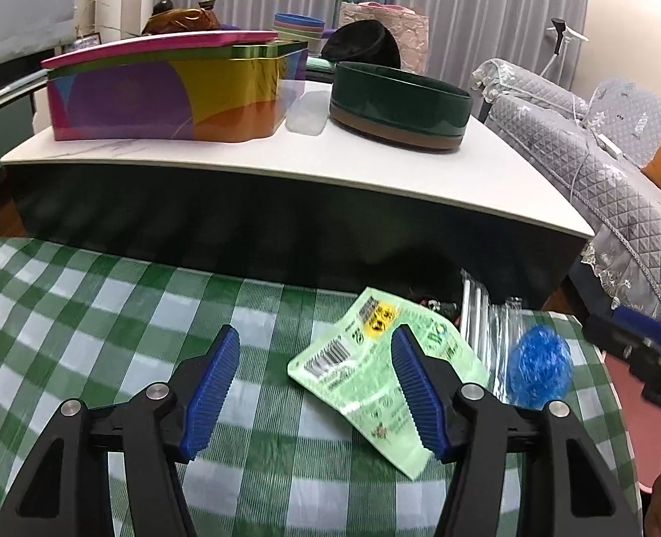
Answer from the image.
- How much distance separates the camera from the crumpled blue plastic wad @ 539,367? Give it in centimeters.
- 17.9 centimetres
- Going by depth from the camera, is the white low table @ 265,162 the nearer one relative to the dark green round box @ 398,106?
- yes
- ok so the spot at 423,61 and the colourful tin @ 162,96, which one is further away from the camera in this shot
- the spot at 423,61
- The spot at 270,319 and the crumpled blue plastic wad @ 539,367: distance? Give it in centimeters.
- 19.9 centimetres
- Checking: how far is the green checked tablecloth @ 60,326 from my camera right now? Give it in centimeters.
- 17.8 centimetres
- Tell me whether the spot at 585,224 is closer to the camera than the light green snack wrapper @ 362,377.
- no
